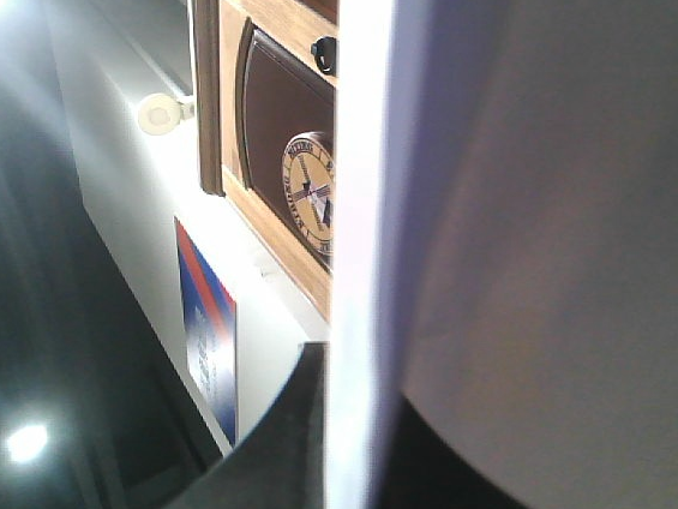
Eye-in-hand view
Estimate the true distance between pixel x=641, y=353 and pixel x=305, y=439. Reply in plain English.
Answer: The direct distance between pixel x=641, y=353 and pixel x=305, y=439 works out to 10 in.
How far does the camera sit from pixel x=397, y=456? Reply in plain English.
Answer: The distance between the lens and pixel x=397, y=456 is 3 in.
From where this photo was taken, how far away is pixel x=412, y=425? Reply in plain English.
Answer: As far as I can tell, pixel x=412, y=425 is 3 in from the camera.
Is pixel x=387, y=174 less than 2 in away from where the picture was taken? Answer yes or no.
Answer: No.
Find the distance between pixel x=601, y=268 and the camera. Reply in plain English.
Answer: From where the picture was taken, pixel x=601, y=268 is about 10 in away.
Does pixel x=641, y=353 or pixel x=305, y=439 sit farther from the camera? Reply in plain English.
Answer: Ranking pixel x=641, y=353 and pixel x=305, y=439 by depth, the farther comes out as pixel x=641, y=353.
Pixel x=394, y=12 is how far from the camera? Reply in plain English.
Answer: From the viewpoint of this photo, pixel x=394, y=12 is 3 in away.
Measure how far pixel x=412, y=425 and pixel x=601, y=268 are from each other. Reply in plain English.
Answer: The Euclidean distance from pixel x=412, y=425 to pixel x=601, y=268 measures 7 in.
